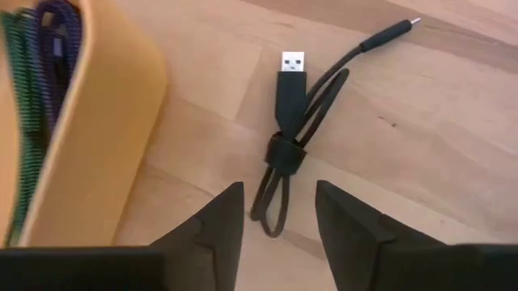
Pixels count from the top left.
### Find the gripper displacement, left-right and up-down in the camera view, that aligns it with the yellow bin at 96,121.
Before approaching the yellow bin at 96,121, the arm must first move 7.3 centimetres to the left and 2.9 centimetres up.

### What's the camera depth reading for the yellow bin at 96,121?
The range from the camera to the yellow bin at 96,121 is 10.2 centimetres.

